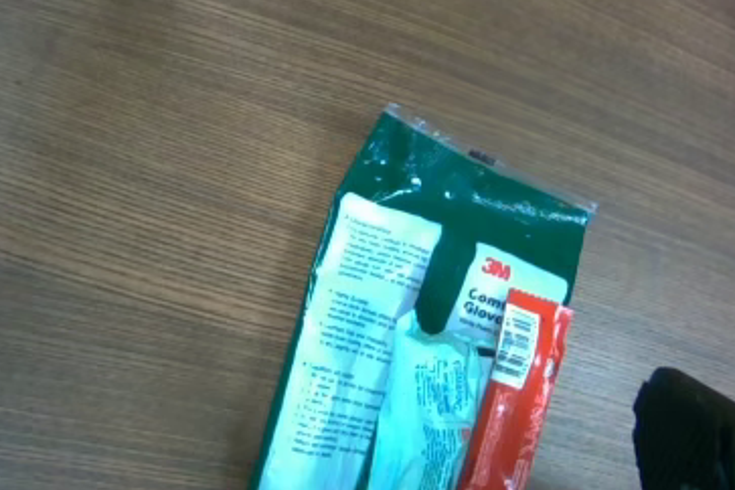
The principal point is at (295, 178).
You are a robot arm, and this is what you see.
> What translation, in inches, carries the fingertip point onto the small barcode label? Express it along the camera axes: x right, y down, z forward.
(3.8, 1.3, 7.2)
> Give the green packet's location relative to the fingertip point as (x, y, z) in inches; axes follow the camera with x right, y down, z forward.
(2.9, -0.3, 8.6)
